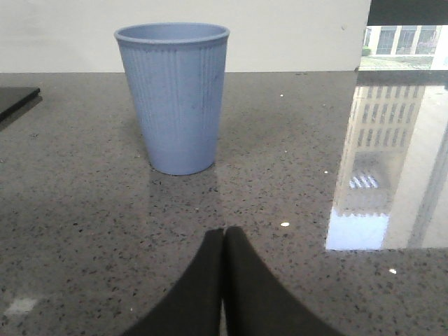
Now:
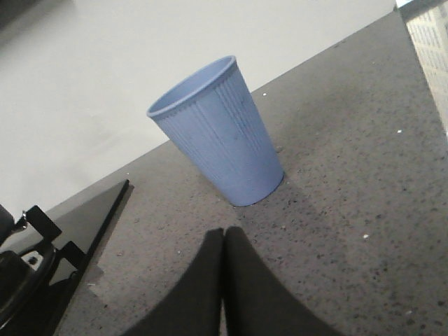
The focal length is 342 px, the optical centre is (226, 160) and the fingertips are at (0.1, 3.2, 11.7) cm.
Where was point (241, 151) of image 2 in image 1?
[192, 121]
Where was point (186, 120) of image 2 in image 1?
[156, 63]
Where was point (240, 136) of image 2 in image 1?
[198, 108]
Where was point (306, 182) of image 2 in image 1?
[232, 178]
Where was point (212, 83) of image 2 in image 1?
[201, 43]
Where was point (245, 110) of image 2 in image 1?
[214, 85]
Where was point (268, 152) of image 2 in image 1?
[212, 136]
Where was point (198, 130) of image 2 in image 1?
[162, 79]
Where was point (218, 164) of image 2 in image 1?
[163, 122]
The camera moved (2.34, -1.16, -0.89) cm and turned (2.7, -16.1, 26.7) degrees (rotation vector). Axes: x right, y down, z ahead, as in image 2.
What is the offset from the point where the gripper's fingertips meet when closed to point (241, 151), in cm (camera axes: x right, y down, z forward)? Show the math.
In image 1: (192, 121)
Lens distortion: small
Corrected for the turn = (192, 121) rotated by (-2.7, 16.1, -26.7) degrees = (275, 134)
Parallax in x = 275 − 241 = 34 px
Pixels from centre = 275 − 226 = 49 px
Depth = (focal length × move right − pixels from centre × move ahead) / parallax = (342 × 2.34 − 49 × (-0.89)) / 34 = (800.28 − (-43.61)) / 34 = 843.89 / 34 = 24.8 cm
Right of the camera = (x − centre x) × depth / focal length = (241 − 226) × 24.8 / 342 = 1.1 cm
Down from the camera = (y − centre y) × depth / focal length = (151 − 160) × 24.8 / 342 = -0.7 cm
Offset = (right, down, depth) − fingertips = (1.1, -0.7, 24.8) − (0.1, 3.2, 11.7) = (1.0, -3.9, 13.1) cm
Is that point where the fingertips would close? no
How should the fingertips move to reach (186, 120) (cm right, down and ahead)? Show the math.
In image 1: (156, 63)
Lens distortion: small
Corrected for the turn = (156, 63) rotated by (-2.7, 16.1, -26.7) degrees = (219, 101)
Parallax in x = 219 − 186 = 33 px
Pixels from centre = 219 − 226 = -7 px
Depth = (focal length × move right − pixels from centre × move ahead) / parallax = (342 × 2.34 − (-7) × (-0.89)) / 33 = (800.28 − 6.23) / 33 = 794.05 / 33 = 24.1 cm
Right of the camera = (x − centre x) × depth / focal length = (186 − 226) × 24.1 / 342 = -2.8 cm
Down from the camera = (y − centre y) × depth / focal length = (120 − 160) × 24.1 / 342 = -2.8 cm
Offset = (right, down, depth) − fingertips = (-2.8, -2.8, 24.1) − (0.1, 3.2, 11.7) = (-2.9, -6.0, 12.4) cm
Is that point where the fingertips would close? no
